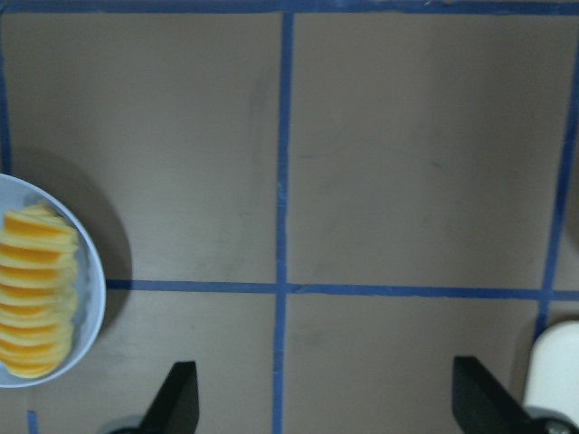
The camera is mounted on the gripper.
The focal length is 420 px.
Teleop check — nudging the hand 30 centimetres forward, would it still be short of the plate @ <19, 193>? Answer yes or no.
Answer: no
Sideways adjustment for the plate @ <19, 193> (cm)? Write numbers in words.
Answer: twenty-six centimetres left
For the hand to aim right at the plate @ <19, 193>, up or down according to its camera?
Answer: up
